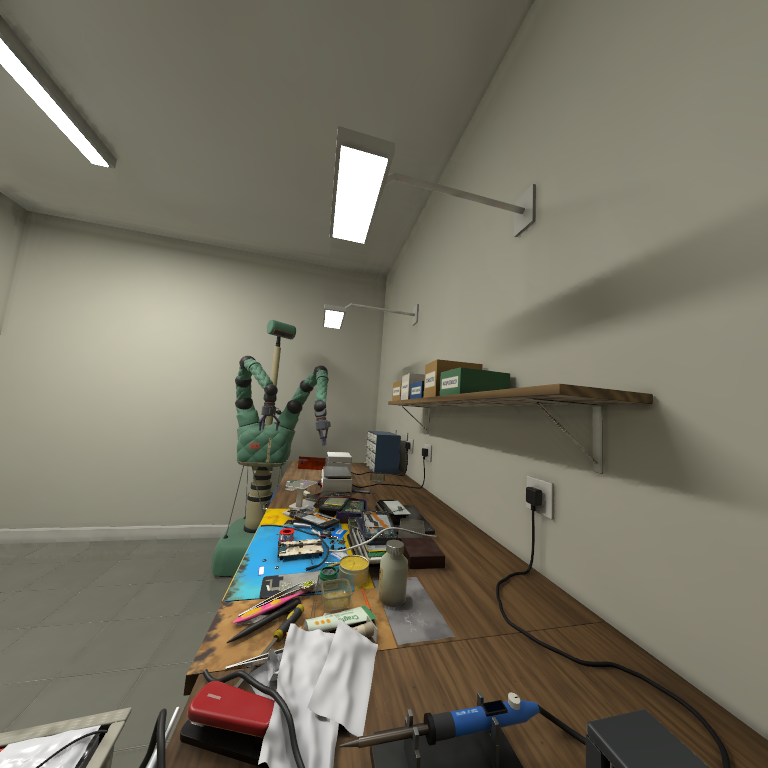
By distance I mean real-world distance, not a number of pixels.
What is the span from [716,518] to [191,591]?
226.3 centimetres

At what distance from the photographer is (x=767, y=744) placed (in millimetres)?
333

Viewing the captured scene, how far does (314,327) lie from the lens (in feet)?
8.66

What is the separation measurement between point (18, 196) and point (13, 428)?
1.70m

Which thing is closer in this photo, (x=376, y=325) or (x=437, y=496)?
(x=437, y=496)

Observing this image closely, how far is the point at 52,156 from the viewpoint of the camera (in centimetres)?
166.8

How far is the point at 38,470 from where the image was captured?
2072 millimetres

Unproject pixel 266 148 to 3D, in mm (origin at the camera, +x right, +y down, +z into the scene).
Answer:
(-641, -1285, 1518)

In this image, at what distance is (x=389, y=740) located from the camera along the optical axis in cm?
27.1

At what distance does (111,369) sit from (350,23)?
2.68 m

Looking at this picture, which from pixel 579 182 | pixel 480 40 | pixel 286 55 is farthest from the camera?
pixel 286 55

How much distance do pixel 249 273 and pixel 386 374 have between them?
1.56 m

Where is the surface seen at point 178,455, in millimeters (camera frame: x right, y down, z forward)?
(-1691, 588, 2290)

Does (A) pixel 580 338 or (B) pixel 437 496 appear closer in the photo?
(A) pixel 580 338

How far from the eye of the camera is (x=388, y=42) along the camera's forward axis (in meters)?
1.05

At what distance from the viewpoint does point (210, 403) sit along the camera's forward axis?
7.802 ft

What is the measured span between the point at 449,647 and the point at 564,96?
4.249 ft

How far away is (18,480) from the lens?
80.32 inches

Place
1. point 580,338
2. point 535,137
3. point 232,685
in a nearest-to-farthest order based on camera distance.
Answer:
point 232,685 → point 580,338 → point 535,137

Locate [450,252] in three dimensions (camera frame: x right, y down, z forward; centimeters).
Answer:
(33.0, -65.3, 138.2)

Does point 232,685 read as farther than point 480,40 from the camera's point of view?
No

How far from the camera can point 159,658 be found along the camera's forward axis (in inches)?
47.04

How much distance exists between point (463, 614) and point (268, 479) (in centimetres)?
188.4
